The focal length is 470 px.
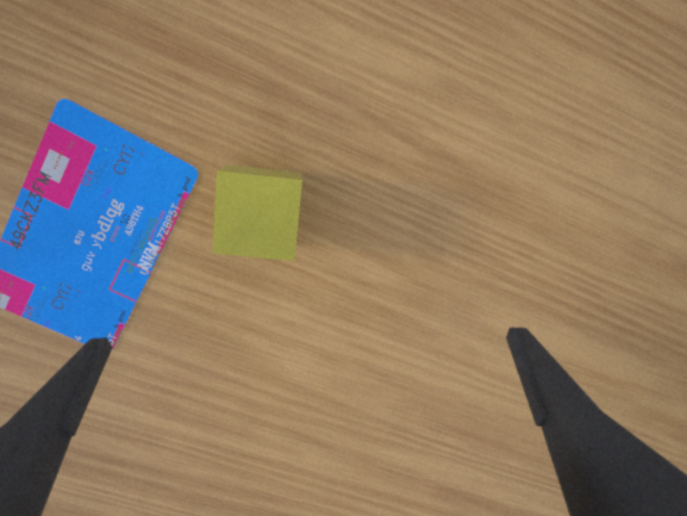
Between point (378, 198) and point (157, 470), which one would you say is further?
point (157, 470)

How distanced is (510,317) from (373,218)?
7.7 centimetres

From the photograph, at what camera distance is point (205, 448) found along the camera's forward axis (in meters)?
0.210

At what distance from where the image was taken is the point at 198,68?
169mm

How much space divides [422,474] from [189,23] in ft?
0.710

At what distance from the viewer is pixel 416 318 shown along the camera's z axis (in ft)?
0.667

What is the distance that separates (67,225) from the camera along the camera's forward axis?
178 mm

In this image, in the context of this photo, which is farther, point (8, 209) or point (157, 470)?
point (157, 470)

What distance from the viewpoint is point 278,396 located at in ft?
0.677

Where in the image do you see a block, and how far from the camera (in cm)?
[256,212], 15.7 cm

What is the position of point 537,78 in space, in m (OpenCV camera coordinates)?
(0.075, -0.069, 0.182)

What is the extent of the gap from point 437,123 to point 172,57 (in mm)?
101

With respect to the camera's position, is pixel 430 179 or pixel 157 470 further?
pixel 157 470

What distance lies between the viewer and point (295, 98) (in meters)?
0.175

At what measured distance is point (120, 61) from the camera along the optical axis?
6.53 inches

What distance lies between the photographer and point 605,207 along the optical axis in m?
0.198

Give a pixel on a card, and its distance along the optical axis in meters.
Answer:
(86, 227), 0.179 meters

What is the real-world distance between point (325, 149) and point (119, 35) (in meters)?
0.082

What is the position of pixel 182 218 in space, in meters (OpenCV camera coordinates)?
(-0.063, -0.015, 0.182)
